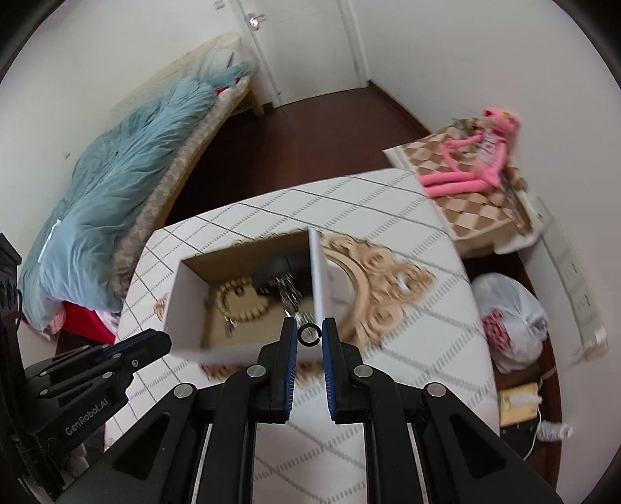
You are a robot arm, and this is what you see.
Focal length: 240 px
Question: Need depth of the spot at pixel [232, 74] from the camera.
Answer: 129.0cm

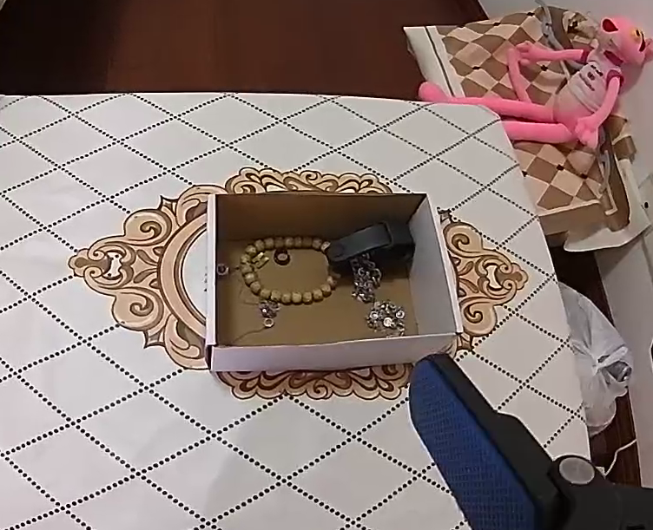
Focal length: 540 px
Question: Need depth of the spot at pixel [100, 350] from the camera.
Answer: 39.0cm

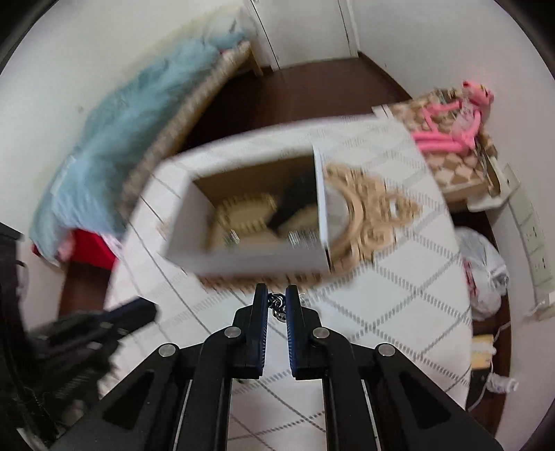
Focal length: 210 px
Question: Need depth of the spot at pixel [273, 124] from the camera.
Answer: 120.0cm

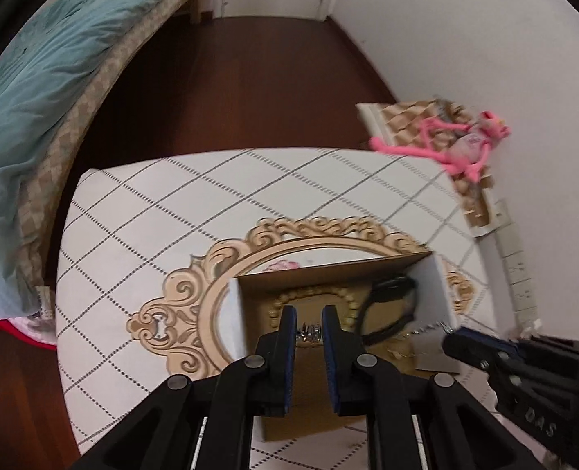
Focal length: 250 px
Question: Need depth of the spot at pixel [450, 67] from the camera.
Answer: 64.4cm

